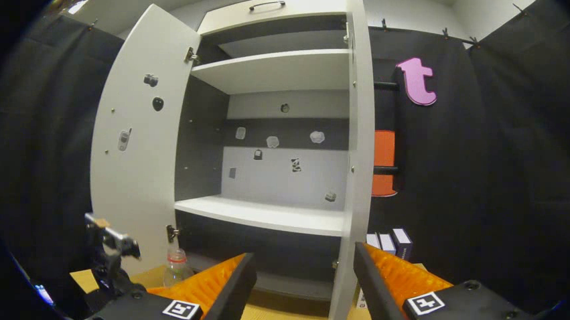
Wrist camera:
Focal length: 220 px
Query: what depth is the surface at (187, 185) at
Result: 65.8 cm.
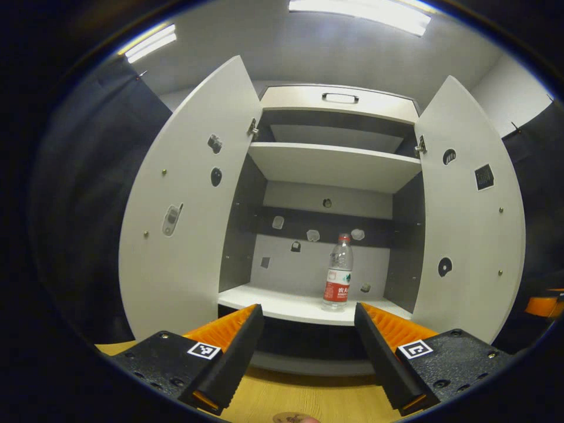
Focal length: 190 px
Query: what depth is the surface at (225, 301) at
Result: 39.5 cm.
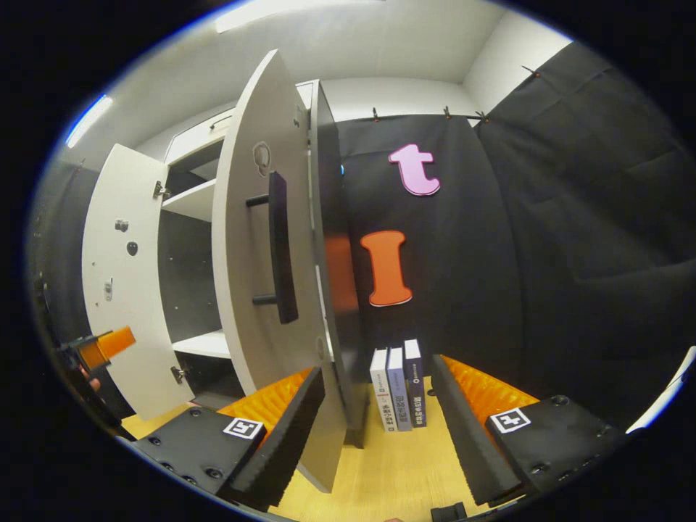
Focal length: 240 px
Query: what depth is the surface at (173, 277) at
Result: 59.4 cm.
